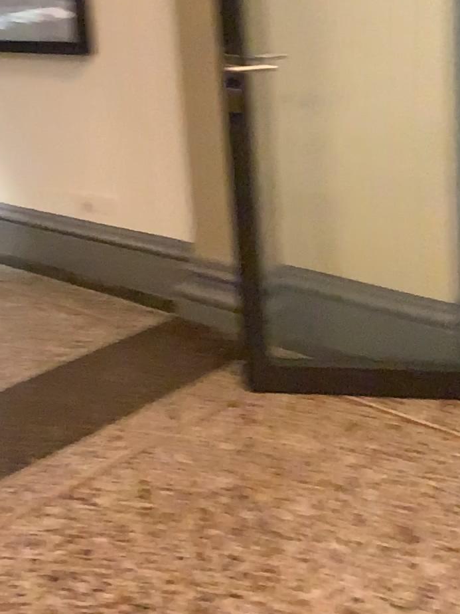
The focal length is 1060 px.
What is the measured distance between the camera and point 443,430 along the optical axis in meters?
3.07

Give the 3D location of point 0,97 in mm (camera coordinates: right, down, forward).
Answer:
(-1030, -938, 4651)

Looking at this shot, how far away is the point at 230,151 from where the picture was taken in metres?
3.10

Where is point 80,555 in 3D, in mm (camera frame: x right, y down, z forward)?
(-360, 591, 2605)

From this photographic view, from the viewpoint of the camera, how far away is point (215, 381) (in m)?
3.50

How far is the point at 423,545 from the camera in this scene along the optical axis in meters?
2.57

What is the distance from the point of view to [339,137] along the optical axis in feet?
11.3

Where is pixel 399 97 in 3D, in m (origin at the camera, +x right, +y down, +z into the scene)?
(0.52, -0.65, 3.26)

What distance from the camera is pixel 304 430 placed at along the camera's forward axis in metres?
3.12

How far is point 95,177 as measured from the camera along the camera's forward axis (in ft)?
14.3

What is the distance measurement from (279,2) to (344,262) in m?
0.90

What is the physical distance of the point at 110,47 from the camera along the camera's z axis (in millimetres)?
4046

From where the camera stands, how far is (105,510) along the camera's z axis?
2.79 metres
